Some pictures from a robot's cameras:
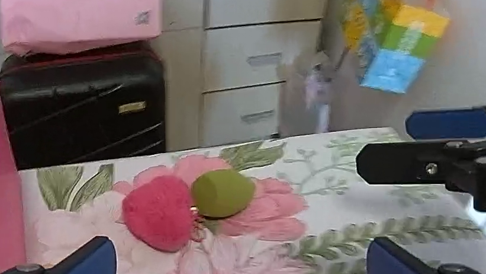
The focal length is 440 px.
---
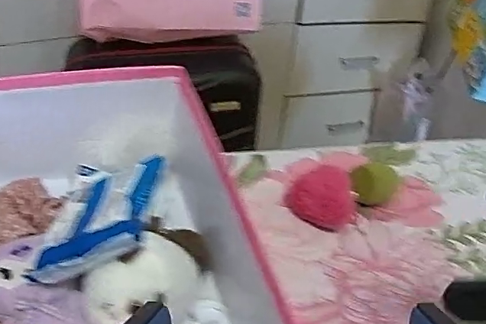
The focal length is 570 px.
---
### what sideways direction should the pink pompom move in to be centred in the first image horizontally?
right

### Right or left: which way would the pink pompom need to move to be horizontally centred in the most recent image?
left

